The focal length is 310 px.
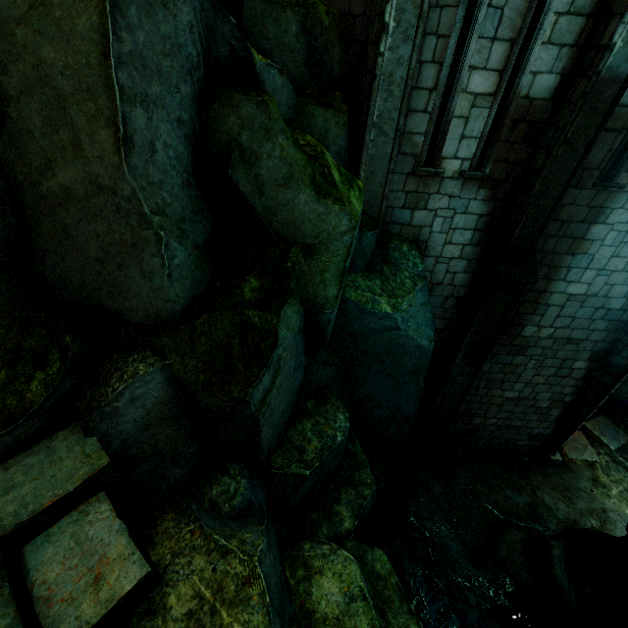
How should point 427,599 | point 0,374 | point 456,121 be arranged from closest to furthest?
point 0,374
point 456,121
point 427,599

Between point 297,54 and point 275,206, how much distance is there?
293cm

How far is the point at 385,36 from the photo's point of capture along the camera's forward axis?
4281mm

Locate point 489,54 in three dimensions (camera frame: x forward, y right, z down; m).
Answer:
(4.80, 2.68, -3.97)

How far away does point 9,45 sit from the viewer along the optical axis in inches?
89.4

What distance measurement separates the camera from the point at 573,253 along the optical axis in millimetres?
6867

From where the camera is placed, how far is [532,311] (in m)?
7.74

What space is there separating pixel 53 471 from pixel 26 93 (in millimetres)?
2983

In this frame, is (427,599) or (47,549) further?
(427,599)

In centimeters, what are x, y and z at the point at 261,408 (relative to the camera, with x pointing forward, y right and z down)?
(342, -57, 103)

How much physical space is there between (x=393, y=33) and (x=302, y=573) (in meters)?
6.78

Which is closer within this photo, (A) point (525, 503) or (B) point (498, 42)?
(B) point (498, 42)

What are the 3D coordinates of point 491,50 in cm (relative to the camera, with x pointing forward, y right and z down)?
(478, 270, -401)

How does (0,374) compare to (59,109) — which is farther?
(0,374)

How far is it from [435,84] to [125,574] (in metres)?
7.12

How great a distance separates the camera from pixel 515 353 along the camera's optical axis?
852 centimetres

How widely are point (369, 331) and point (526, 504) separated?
8823 millimetres

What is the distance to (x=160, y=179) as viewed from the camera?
279 cm

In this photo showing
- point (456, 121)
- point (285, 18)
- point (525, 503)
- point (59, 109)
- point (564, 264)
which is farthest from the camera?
point (525, 503)

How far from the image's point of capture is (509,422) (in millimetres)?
10141

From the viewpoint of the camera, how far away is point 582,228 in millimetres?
6551

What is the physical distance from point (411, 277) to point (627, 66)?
4147mm

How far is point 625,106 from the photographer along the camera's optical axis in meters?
5.17
